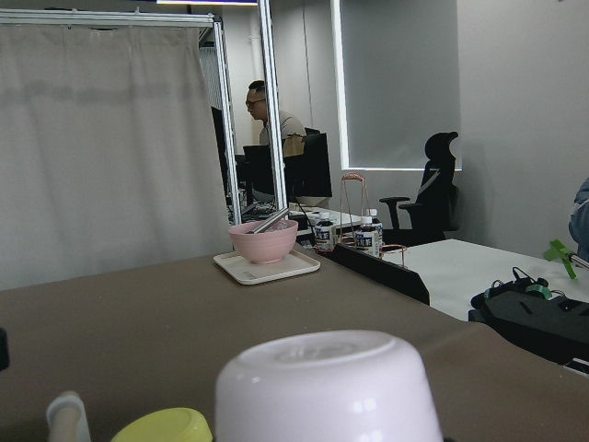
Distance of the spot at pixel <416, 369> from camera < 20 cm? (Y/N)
Y
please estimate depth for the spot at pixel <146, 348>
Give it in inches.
~28.3 in
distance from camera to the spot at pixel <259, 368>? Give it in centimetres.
~10.0 cm
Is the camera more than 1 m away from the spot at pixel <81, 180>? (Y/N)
Y
